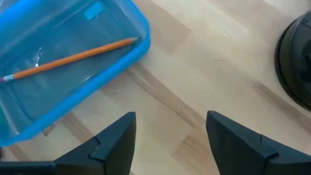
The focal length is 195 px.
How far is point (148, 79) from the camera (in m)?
0.239
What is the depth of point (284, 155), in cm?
6.1
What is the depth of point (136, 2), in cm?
25.8
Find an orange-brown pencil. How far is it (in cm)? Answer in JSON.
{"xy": [70, 58], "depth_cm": 24.6}
